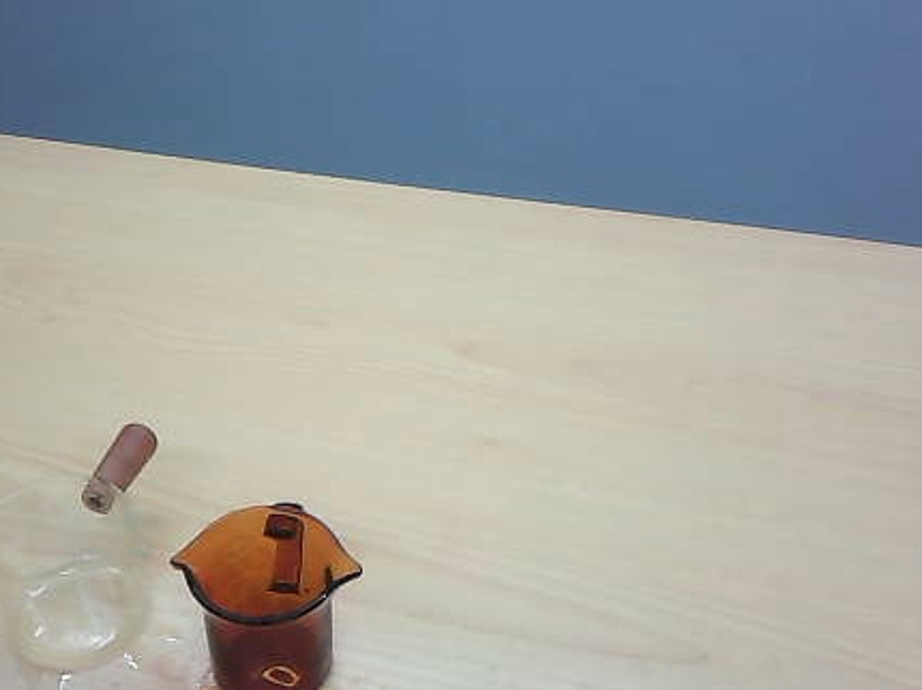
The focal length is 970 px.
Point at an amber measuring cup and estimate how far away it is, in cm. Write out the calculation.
Location: (266, 566)
Edges: (206, 630), (360, 571)
Span in the image = sqrt((360 - 206)**2 + (630 - 571)**2) = 165 px
Physical span ~ 6.1 cm
Distance from the camera = focal length * physical span / span in the image = 970 * 6.1 / 165 = 35.9 cm
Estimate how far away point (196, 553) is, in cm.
37.5
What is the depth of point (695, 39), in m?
0.61
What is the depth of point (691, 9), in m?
0.60
